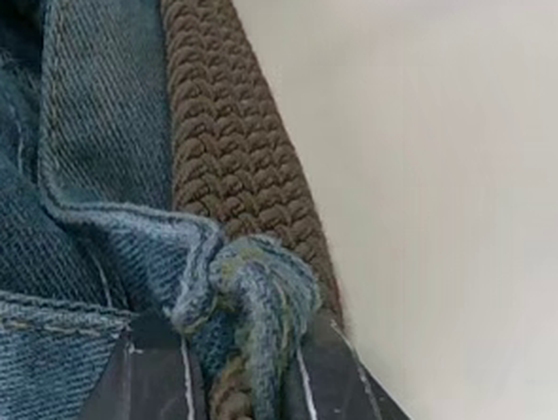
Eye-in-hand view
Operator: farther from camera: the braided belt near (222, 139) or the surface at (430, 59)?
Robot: surface at (430, 59)
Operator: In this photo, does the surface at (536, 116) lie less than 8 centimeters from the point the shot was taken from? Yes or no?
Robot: No
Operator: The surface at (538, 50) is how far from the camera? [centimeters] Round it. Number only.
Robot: 13
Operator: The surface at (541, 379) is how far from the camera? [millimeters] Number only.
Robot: 110
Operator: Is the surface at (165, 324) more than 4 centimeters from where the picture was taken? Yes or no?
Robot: Yes
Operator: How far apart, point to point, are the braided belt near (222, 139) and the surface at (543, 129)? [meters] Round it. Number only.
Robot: 0.05
